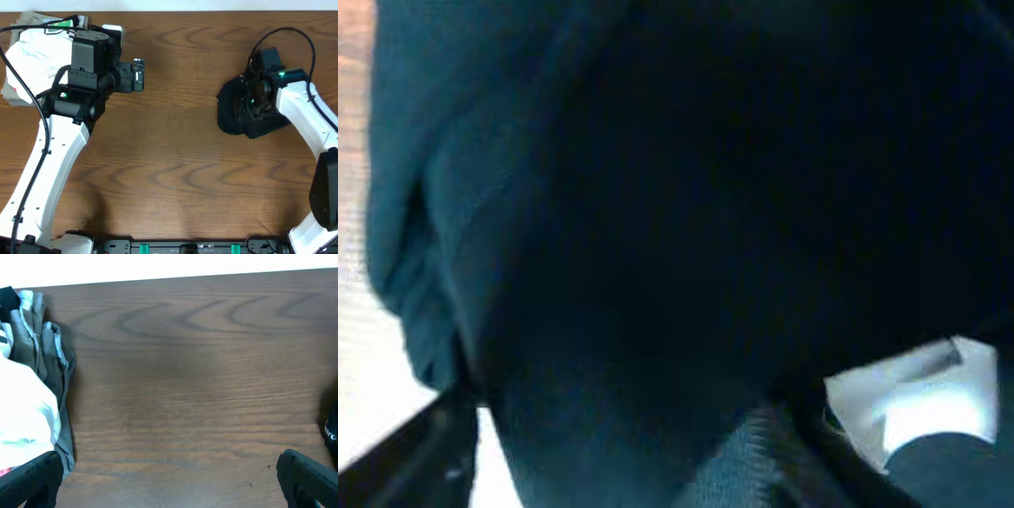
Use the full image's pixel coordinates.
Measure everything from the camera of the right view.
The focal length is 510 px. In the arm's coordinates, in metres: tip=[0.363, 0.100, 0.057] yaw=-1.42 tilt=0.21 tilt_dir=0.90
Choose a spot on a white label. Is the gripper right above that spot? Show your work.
White label: pixel (919, 403)
Spot straight below the gripper: (647, 296)
Gap right in the image ≈ 0.074 m
Gap up in the image ≈ -0.018 m
Image right, in the arm's axes = (cos(yaw), sin(yaw)) = (cos(-1.42), sin(-1.42)) = (0.150, -0.989)
Image up, in the arm's axes = (-sin(yaw), cos(yaw)) = (0.989, 0.150)
Move = gap right × image right + gap up × image up = 0.074 × (0.150, -0.989) + (-0.018) × (0.989, 0.150) = (-0.007, -0.076) m
New position = tip + move = (0.363, 0.100) + (-0.007, -0.076) = (0.356, 0.024) m
Distance to move = √((-0.007)² + (-0.076)²) = 0.076 m
Lined up (within 0.02 m)? 0.076 ≥ 0.02, so no
